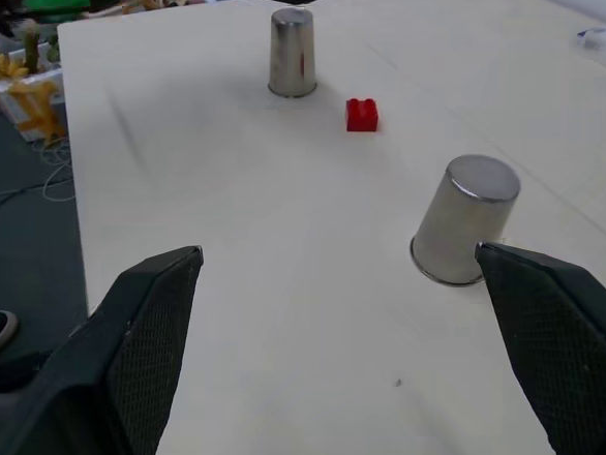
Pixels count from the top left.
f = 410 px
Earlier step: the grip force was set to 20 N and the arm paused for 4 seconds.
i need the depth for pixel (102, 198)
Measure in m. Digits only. 0.352
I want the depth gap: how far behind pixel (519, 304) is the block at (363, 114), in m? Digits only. 0.327
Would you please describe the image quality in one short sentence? The scene is well lit, and the objects on the table are clear enough to make out, though the image is a little soft.
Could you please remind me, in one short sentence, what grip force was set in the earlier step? The grip force was set to 20 N.
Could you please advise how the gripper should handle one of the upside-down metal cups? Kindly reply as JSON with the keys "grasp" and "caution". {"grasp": "Close the fingers evenly on opposite sides of the cup's wall", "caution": "Use gentle force, as the smooth metal may slip or dent"}
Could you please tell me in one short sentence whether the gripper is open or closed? The gripper is open, with its two dark fingers spread well apart.
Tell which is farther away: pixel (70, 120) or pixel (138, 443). pixel (70, 120)
